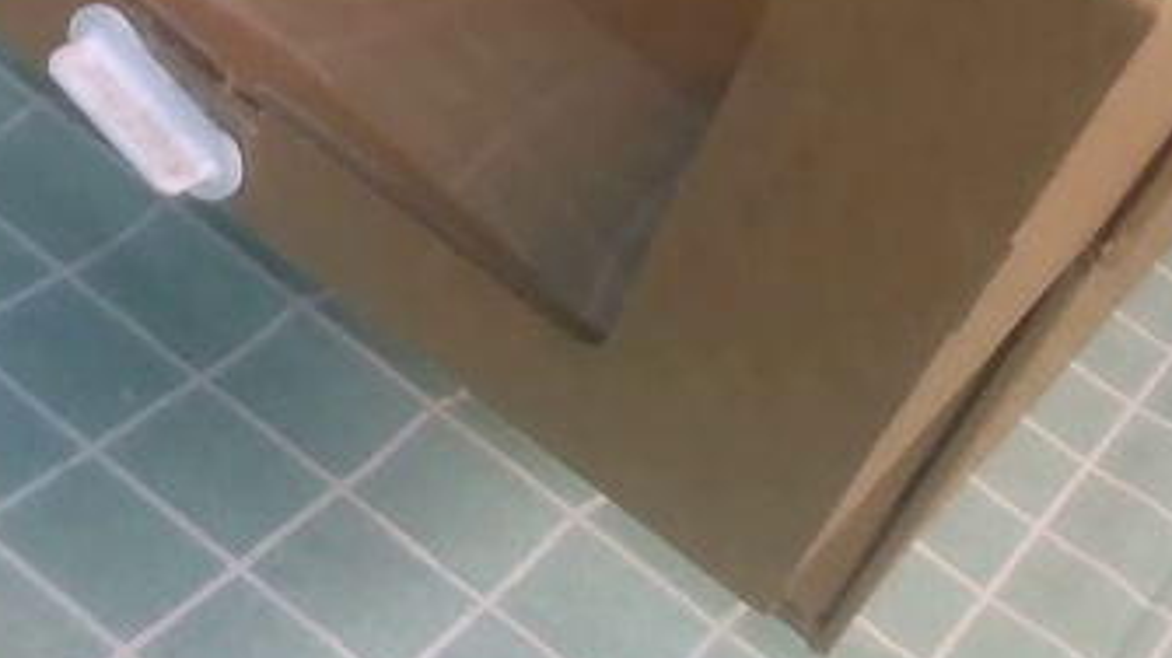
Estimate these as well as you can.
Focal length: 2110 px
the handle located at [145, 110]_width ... 0.015 m
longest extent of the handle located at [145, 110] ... 0.038 m
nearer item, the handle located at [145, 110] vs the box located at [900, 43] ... the box
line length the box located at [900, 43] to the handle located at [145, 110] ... 0.134 m
